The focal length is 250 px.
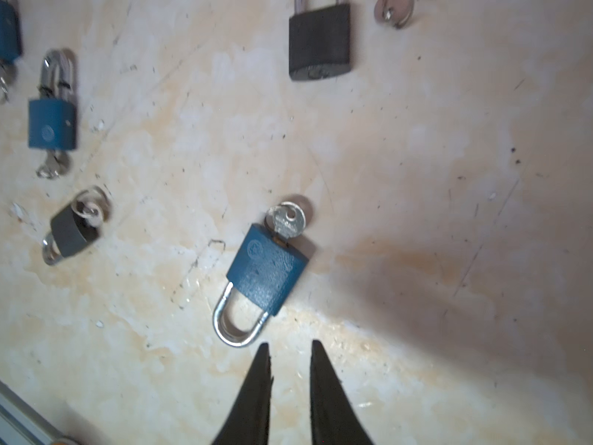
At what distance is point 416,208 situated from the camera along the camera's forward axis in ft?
0.415

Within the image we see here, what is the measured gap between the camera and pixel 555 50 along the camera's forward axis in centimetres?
10.9

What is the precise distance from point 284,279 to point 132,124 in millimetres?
149

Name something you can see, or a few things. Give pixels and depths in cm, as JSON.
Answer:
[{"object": "silver key", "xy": [288, 219], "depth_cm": 13.8}, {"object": "blue padlock", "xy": [268, 266], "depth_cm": 13.4}]

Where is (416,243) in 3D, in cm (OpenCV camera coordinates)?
(6.0, 1.0, 12.7)

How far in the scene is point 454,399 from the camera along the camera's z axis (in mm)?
127

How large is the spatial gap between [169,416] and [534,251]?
236 millimetres

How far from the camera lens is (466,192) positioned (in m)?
0.120

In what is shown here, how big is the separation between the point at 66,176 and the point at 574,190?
0.314m

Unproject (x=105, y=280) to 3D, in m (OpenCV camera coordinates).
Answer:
(-0.146, 0.042, 0.186)

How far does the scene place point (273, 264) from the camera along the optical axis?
0.133 meters

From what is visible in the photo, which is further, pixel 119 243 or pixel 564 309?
pixel 119 243

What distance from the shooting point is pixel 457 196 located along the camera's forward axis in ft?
0.398

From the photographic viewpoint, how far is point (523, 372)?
0.389ft

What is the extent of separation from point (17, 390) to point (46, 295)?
3.84 inches

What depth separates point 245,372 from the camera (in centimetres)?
15.7

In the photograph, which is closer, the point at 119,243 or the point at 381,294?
the point at 381,294

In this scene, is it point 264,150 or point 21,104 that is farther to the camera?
point 21,104
